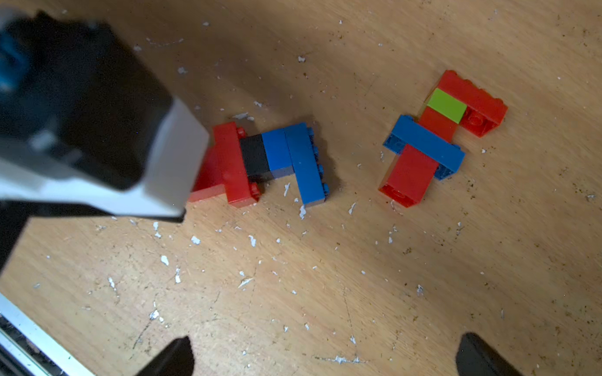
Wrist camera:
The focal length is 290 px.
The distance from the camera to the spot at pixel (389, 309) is 25.0cm.
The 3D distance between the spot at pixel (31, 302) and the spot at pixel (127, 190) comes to 26.8cm.
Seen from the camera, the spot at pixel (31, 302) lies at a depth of 25.8cm.
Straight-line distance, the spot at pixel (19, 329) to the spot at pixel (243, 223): 21.2cm.
